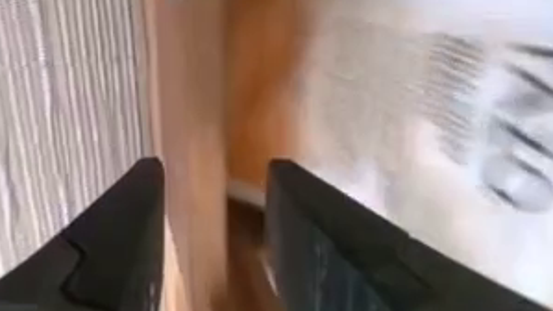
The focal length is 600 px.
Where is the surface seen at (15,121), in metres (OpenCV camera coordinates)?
(-0.069, -0.009, 0.152)

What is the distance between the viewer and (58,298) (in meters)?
0.06

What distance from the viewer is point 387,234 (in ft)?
0.28

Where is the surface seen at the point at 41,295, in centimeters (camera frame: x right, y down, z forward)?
(-2.4, 1.5, 6.1)

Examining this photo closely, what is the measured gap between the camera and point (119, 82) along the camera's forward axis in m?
0.16

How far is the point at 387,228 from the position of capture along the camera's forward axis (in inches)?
3.42

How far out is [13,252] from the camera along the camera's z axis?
168 millimetres

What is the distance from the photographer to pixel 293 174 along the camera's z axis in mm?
106

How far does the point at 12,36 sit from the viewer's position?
0.14 m

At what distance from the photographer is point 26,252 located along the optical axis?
0.17m

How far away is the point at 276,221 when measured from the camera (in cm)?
10.4

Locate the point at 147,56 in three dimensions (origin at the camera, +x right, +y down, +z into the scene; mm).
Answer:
(-34, -26, 155)

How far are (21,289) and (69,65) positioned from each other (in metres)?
0.10

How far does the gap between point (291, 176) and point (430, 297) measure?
0.04 metres
